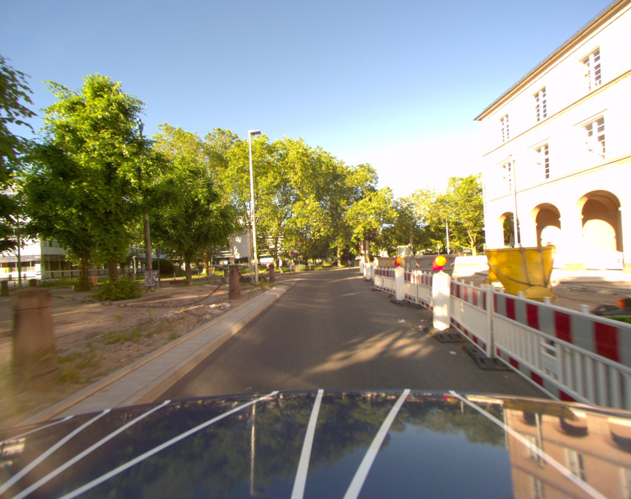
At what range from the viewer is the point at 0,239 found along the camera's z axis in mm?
17635

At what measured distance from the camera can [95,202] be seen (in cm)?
1055

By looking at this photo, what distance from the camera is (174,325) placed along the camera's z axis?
5.77 m

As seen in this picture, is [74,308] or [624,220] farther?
[624,220]

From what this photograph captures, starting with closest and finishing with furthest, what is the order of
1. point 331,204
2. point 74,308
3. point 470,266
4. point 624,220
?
point 74,308, point 624,220, point 470,266, point 331,204

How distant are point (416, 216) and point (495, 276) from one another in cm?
3517

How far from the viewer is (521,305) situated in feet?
16.0

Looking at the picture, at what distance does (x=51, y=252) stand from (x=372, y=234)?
4195 cm

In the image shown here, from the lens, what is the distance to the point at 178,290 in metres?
16.9

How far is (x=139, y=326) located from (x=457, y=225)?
5061cm

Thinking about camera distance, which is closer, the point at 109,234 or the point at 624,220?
the point at 109,234

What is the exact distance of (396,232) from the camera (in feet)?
137

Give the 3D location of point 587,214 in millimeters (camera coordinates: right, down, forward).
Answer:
(18860, -2382, 17346)

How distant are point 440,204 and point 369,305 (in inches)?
1388

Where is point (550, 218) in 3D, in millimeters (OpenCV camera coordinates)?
(18700, -2466, 19965)

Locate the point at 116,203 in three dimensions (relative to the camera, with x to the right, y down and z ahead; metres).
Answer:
(-8.61, -1.94, 11.39)

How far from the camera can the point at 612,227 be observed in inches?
627

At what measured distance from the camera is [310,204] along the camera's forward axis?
108 feet

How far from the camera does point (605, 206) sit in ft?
53.3

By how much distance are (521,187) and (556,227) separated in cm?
436

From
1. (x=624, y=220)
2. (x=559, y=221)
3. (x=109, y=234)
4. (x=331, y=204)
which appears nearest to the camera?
(x=109, y=234)

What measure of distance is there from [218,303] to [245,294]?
305cm

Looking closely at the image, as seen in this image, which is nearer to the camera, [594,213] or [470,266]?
[594,213]
